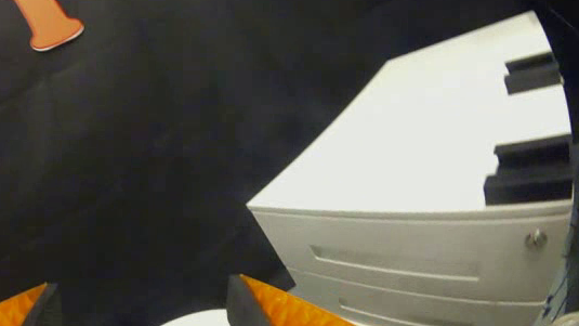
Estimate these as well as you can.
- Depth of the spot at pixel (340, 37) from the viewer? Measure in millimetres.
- roughly 1176 millimetres
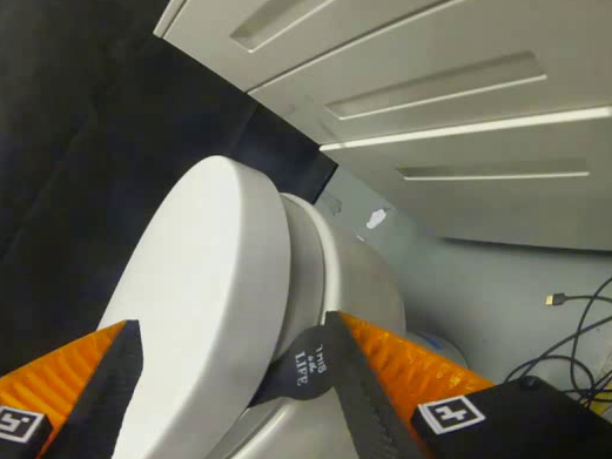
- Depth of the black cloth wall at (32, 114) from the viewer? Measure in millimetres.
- roughly 695 millimetres
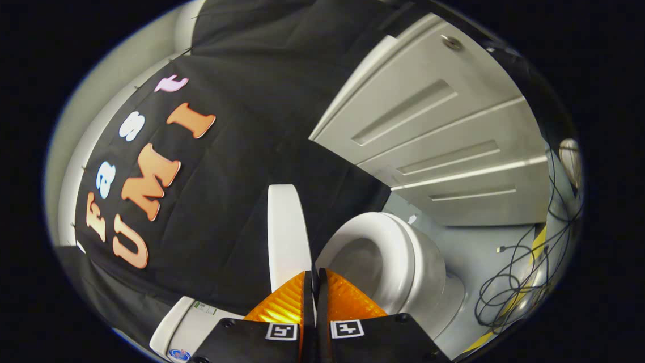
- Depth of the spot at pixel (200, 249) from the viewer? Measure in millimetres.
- roughly 751 millimetres
